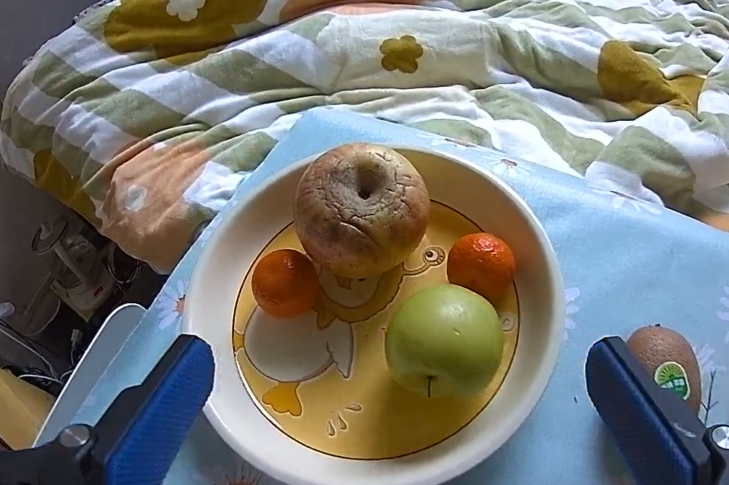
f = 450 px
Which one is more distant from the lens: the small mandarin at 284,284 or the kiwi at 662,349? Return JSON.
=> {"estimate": "small mandarin"}
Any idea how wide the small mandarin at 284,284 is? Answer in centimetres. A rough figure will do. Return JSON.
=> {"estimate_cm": 4}
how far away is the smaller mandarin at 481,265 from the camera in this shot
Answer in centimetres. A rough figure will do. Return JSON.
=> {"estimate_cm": 22}
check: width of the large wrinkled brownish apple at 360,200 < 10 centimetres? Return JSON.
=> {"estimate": true}
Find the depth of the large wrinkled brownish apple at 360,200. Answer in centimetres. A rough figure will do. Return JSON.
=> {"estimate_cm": 22}
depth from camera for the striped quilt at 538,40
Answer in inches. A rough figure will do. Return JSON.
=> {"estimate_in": 24}
